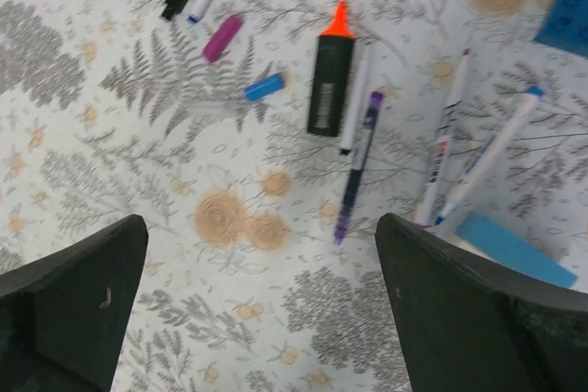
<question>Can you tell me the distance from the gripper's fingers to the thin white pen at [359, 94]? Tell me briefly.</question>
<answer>The thin white pen at [359, 94] is 18.0 cm away.</answer>
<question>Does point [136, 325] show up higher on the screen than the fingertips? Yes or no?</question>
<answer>No.</answer>
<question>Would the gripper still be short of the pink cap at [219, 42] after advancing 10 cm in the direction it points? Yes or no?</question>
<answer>Yes</answer>
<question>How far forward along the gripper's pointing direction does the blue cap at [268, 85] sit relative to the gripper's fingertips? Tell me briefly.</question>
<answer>It's 17.0 cm.</answer>
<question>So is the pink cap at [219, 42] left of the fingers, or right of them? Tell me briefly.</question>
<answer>Should be left.</answer>
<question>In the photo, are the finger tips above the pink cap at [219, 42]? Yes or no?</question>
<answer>No.</answer>
